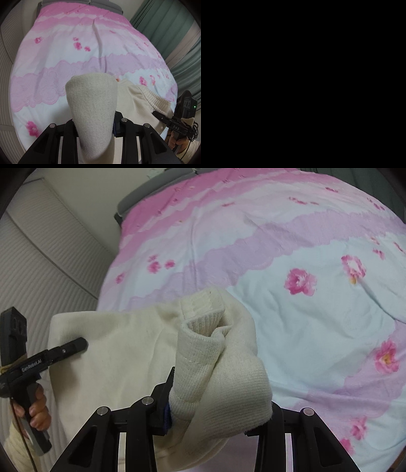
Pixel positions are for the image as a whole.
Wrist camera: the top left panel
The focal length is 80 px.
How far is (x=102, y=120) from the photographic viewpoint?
0.064 metres

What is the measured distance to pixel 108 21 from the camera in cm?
67.7

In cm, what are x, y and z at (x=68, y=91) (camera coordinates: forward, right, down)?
(6.6, -2.8, 0.6)

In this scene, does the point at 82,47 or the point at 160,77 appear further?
the point at 160,77

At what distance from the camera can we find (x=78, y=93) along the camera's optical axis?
0.063 meters

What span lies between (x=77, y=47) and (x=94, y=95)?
1.048ft

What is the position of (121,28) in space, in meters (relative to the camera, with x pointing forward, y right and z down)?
(0.666, 0.243, -0.641)

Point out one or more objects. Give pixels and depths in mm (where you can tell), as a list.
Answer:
- cream knit pants [135, 104]
- bed [75, 53]: 295 mm
- grey headboard [100, 3]

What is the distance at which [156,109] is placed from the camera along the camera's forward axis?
0.183 meters

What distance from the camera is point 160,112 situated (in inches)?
6.74

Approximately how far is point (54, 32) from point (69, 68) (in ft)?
0.978

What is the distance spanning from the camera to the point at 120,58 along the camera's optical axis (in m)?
0.399

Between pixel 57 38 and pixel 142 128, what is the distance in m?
0.450

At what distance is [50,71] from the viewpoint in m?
0.232

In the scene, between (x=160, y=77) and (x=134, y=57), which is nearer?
(x=134, y=57)

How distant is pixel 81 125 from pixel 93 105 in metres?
0.022

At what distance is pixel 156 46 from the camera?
1.414 m

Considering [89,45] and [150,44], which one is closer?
[89,45]
